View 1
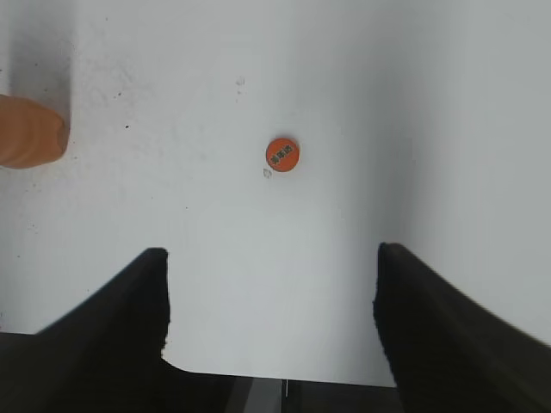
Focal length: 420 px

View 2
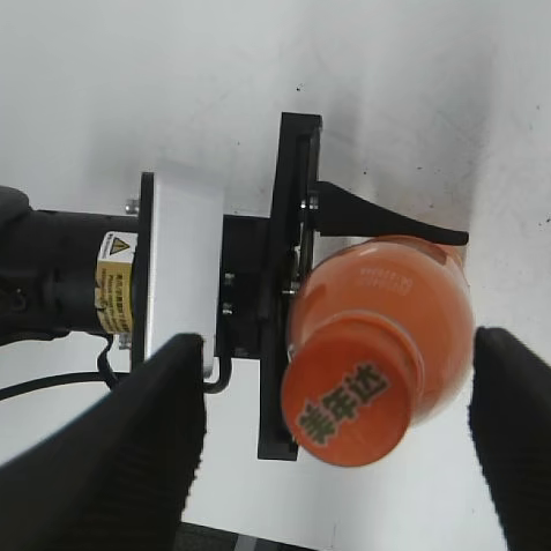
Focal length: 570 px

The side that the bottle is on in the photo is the right.
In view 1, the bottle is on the left.
